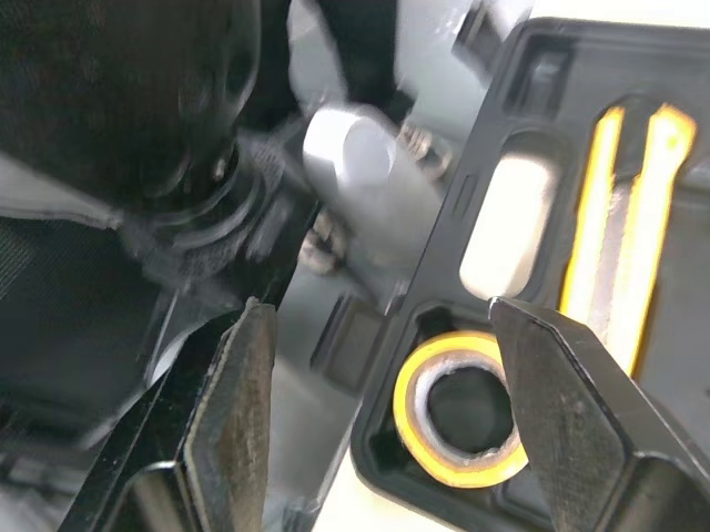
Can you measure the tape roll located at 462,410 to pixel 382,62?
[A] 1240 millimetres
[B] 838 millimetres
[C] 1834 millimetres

B

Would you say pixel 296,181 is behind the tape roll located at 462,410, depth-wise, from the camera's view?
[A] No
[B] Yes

B

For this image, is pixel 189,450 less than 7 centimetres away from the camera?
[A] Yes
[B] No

A

